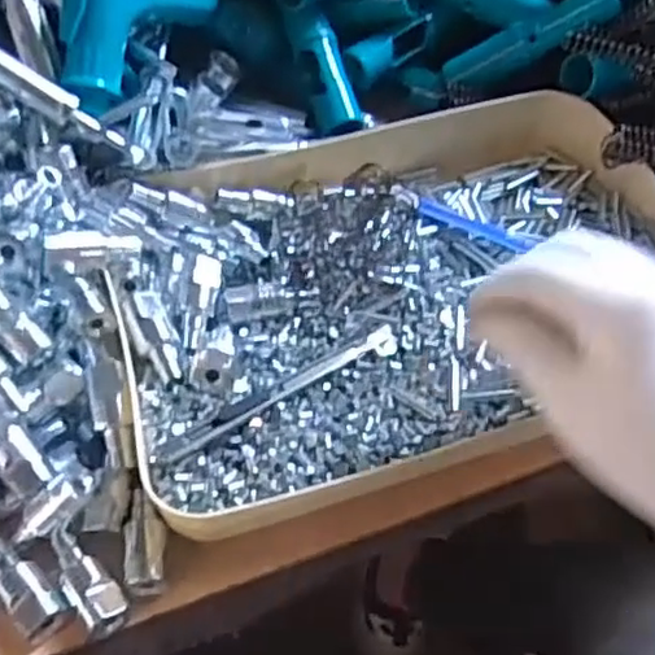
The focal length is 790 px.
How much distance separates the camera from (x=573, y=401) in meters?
0.299

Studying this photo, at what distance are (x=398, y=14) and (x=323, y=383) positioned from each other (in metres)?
0.292

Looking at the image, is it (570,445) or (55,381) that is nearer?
(570,445)

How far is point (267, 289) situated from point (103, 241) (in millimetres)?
95

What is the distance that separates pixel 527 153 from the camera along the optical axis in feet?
1.794

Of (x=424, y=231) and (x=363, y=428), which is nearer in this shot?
(x=363, y=428)

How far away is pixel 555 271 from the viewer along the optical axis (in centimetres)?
30.1

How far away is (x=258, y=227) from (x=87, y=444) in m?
0.164

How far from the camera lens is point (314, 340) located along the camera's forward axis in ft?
1.402

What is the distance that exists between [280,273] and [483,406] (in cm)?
14.8

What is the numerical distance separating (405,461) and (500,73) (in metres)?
0.297

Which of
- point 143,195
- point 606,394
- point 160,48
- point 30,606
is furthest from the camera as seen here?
point 160,48

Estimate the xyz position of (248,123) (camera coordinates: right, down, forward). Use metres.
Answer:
(-0.049, -0.127, 0.503)

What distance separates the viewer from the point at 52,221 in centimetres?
44.8

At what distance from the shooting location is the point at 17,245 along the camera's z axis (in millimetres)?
403

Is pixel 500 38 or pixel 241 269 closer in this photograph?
pixel 241 269

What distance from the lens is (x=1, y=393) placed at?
0.382m

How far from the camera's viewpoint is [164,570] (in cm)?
37.7

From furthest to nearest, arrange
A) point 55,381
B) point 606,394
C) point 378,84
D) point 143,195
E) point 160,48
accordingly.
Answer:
point 378,84 > point 160,48 > point 143,195 > point 55,381 > point 606,394

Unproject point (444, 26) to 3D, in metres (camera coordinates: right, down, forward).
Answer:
(0.083, -0.213, 0.566)

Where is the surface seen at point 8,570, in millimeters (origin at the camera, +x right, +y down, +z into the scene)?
(-148, 113, 369)

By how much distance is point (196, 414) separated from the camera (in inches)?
15.26

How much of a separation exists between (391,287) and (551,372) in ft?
0.518
